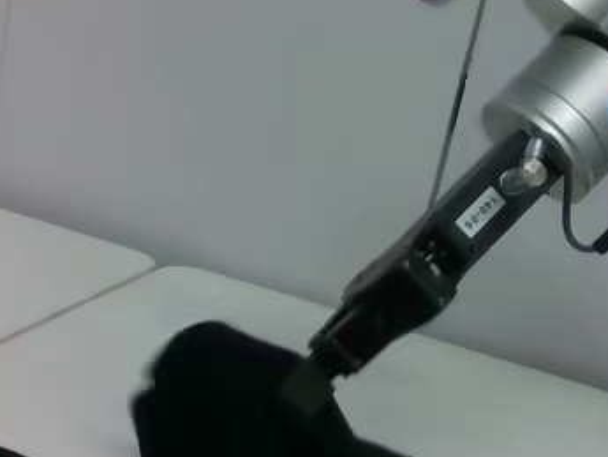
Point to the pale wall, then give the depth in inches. (173, 37), 33.1 inches
